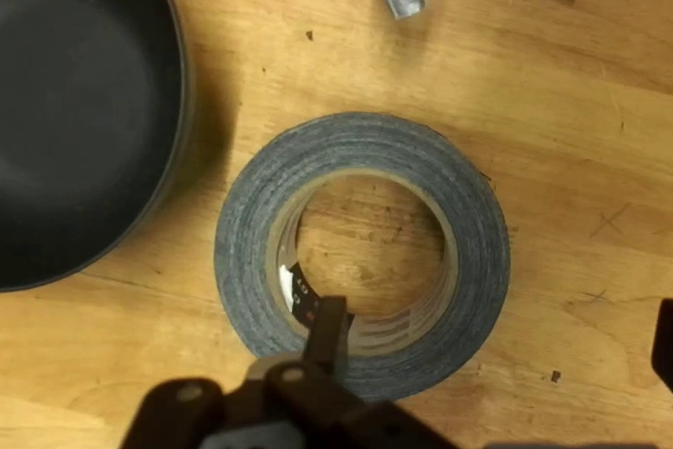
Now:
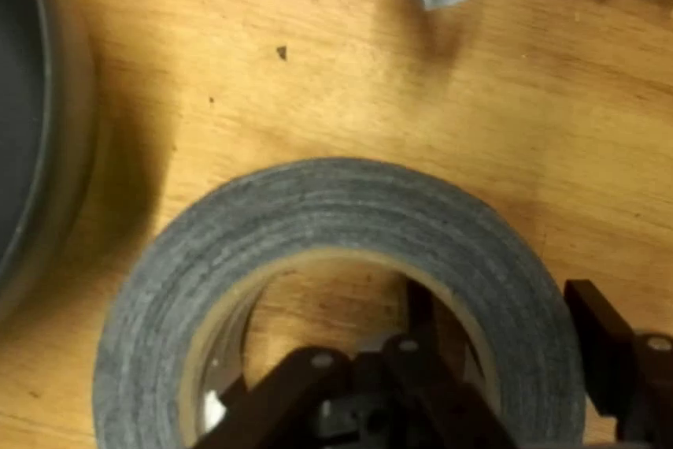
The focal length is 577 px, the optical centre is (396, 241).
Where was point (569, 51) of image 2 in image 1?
[505, 26]
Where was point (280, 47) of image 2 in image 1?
[308, 31]
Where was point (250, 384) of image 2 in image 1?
[301, 261]
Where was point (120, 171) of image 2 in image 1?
[206, 121]
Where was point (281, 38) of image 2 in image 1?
[308, 25]
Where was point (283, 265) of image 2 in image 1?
[319, 175]
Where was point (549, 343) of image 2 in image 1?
[481, 218]
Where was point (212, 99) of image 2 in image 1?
[264, 69]
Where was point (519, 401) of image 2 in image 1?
[464, 254]
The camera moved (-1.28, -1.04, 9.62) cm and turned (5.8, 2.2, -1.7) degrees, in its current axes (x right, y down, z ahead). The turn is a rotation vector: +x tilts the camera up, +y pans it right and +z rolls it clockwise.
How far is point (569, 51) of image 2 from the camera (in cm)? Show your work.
Same point in image 1: (505, 26)
Lens distortion: small
With the camera's turn undone = (505, 26) rotated by (-5.8, -2.2, 1.7) degrees = (484, 94)
Disparity in x = 484 − 569 = -85 px
Pixels from centre = 484 − 396 = 88 px
Depth = (focal length × move right − pixels from centre × move ahead) ÷ disparity = (577 × (-1.28) − 88 × 9.62) ÷ (-85) = (-738.56 − 846.56) ÷ (-85) = -1585.12 ÷ (-85) = 18.6 cm
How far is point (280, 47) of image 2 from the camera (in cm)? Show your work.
Same point in image 1: (308, 31)
Lens distortion: small
With the camera's turn undone = (308, 31) rotated by (-5.8, -2.2, 1.7) degrees = (294, 91)
Disparity in y = 91 − 47 = 44 px
Pixels from centre = 91 − 241 = -150 px
Depth = (focal length × move down − pixels from centre × move ahead) ÷ disparity = (577 × (-1.04) − (-150) × 9.62) ÷ 44 = (-600.08 − (-1443)) ÷ 44 = 842.92 ÷ 44 = 19.2 cm
